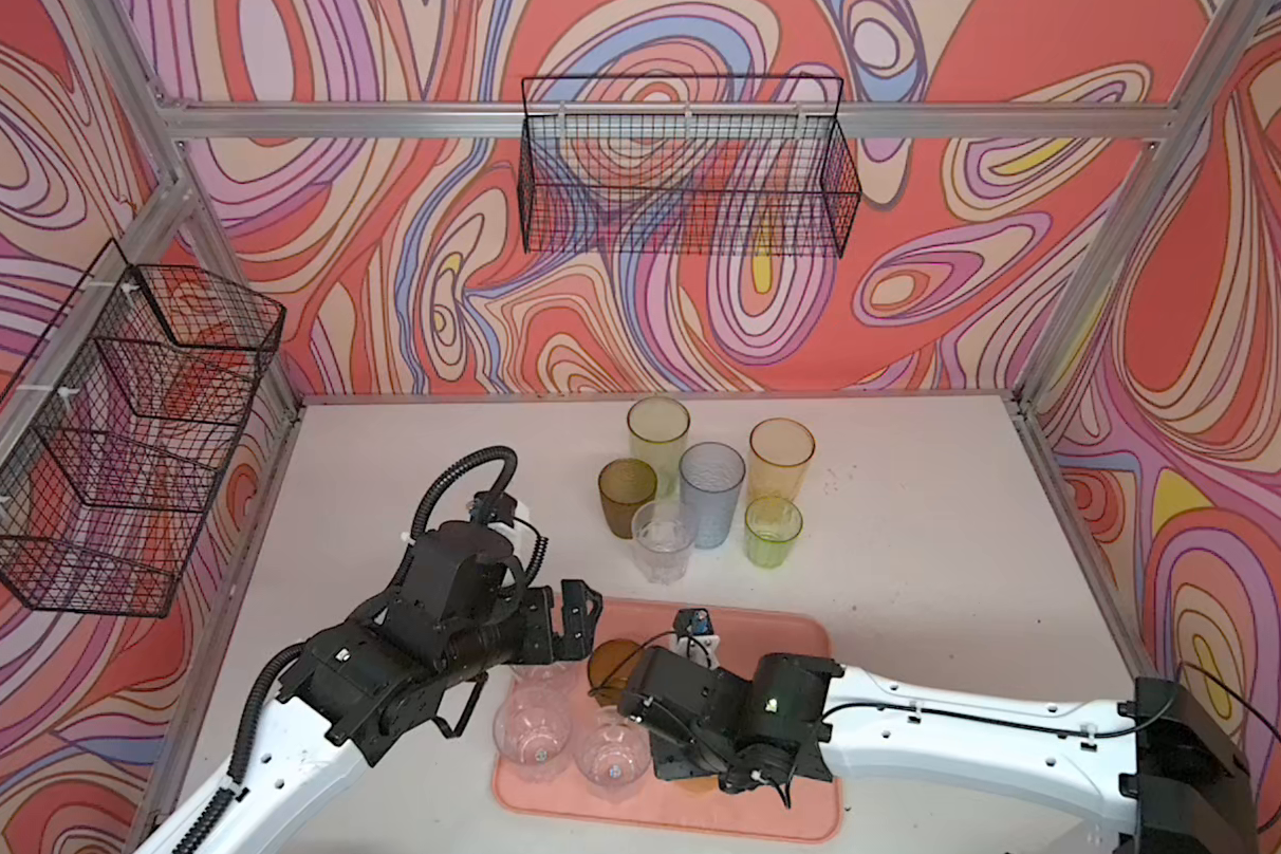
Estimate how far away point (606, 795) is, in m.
0.838
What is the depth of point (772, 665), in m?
0.565
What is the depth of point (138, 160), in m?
0.899
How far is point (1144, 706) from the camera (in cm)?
44.9
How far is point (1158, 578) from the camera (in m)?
0.981
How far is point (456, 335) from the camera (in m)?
1.180
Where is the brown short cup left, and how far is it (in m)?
(611, 665), 0.871 m
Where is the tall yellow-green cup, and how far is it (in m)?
(657, 428), 1.013 m
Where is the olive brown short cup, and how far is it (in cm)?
(625, 485), 103.2 cm
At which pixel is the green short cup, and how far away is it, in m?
(773, 523), 1.036 m
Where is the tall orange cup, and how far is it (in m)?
(780, 447), 0.994 m
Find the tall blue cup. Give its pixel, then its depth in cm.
(709, 474), 102.9 cm
